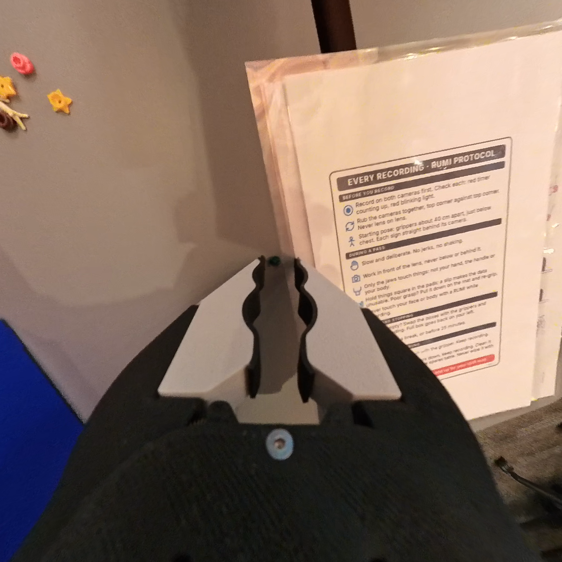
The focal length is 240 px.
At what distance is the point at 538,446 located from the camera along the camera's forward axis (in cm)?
125.0

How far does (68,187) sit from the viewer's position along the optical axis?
0.430 feet

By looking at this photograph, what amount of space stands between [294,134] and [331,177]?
33 mm

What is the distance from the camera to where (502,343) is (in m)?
0.198

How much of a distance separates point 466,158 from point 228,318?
0.184 m

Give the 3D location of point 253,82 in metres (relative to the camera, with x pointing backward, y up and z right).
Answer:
(-0.130, 0.110, -0.015)

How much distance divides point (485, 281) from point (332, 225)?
13.2cm

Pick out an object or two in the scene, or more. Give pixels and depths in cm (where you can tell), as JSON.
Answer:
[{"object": "red flower", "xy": [21, 63], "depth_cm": 11.2}, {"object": "laminated sheet", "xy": [410, 121], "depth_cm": 14.6}, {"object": "brown ring", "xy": [6, 121]}]

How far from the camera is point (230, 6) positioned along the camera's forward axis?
121 millimetres

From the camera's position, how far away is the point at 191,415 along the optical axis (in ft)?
0.193

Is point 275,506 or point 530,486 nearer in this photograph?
point 275,506

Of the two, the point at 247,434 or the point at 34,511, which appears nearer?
the point at 247,434

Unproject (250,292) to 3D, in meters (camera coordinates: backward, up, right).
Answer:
(-0.101, -0.005, -0.013)

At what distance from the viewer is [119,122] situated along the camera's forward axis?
127mm

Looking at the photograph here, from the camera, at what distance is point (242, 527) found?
39 mm

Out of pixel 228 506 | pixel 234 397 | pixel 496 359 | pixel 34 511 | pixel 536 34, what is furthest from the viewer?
pixel 496 359

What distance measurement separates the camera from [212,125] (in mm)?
133

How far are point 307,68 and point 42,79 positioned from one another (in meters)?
0.136
